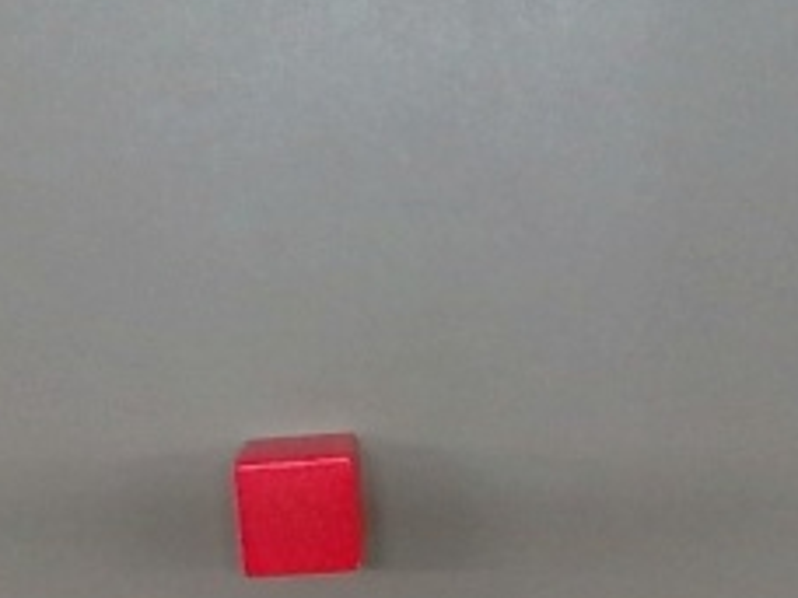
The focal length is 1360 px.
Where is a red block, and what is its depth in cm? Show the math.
Position in the image: (299, 491)
Opposite edges: (293, 440), (303, 572)
Size in the image = sqrt((303 - 293)^2 + (572 - 440)^2) = 132 px
Physical size ≈ 5.4 cm
Distance from the camera = focal length * physical size / size in the image = 1360 * 5.4 / 132 = 55.6 cm
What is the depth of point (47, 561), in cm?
60.6
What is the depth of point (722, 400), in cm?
58.1
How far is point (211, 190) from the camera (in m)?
0.577
